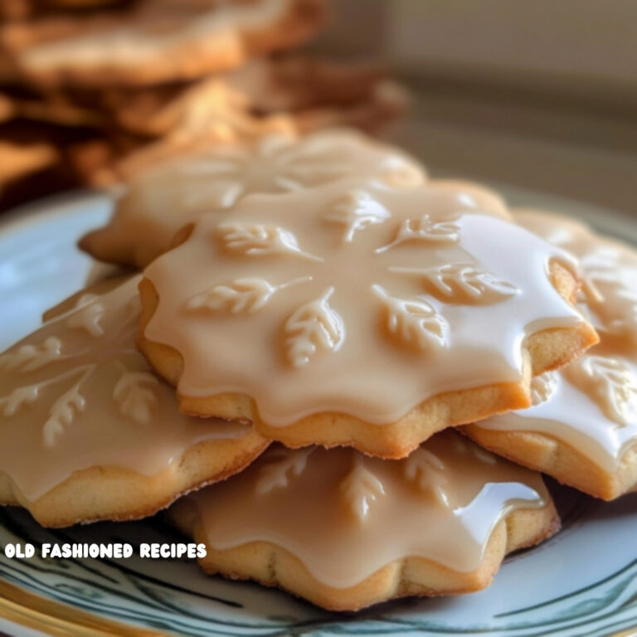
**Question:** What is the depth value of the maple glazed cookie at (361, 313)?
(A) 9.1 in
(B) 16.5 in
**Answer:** (A) 9.1 in

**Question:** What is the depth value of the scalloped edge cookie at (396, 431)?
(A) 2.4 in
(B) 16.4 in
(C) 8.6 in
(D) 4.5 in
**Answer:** (C) 8.6 in

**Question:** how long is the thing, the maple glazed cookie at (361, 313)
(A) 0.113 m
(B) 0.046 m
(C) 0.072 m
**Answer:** (C) 0.072 m

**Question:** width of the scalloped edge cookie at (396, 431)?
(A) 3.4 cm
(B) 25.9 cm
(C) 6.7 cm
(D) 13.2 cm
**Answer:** (C) 6.7 cm

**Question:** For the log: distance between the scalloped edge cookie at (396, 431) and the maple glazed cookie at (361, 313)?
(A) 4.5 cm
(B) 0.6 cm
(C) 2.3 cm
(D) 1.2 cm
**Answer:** (C) 2.3 cm

